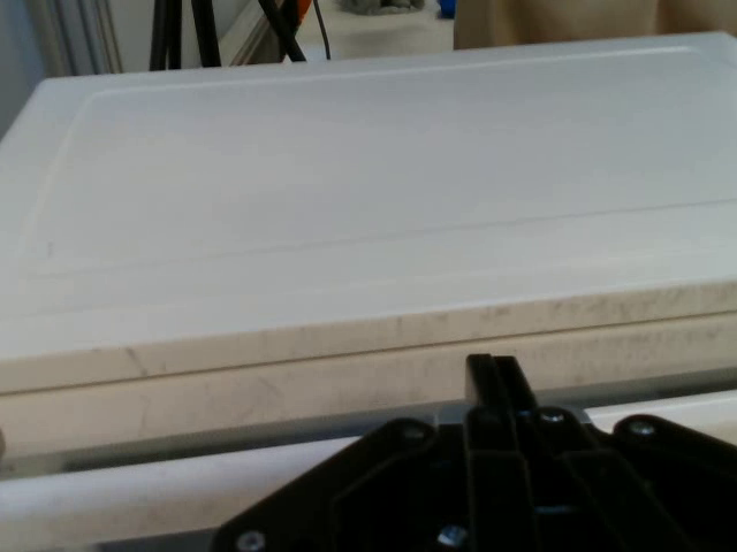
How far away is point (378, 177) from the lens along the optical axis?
1.141ft

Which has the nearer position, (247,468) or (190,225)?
(247,468)

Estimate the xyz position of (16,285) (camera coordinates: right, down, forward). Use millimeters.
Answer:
(-138, 4, 275)

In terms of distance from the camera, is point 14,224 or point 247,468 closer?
point 247,468

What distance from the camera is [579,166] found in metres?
0.35

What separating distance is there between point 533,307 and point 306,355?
0.284 ft

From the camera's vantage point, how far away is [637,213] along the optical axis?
1.017 ft

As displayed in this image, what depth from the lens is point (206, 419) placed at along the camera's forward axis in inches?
10.33

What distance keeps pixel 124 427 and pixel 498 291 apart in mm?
148

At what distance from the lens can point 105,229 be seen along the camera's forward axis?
0.31 metres

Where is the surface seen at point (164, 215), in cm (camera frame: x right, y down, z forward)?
(-9.4, -2.7, 31.9)

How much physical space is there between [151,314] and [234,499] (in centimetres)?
7.7

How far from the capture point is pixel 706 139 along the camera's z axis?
37.1cm

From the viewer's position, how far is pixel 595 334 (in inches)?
10.69

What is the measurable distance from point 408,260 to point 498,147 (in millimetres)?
118

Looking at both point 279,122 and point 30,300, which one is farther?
point 279,122

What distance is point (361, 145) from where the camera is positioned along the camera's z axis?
37.9 cm

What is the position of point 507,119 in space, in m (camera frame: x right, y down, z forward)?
(0.080, -0.091, 0.404)

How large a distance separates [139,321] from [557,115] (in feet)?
0.88

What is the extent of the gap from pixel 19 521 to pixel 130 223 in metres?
0.14

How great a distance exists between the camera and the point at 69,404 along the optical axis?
0.25m
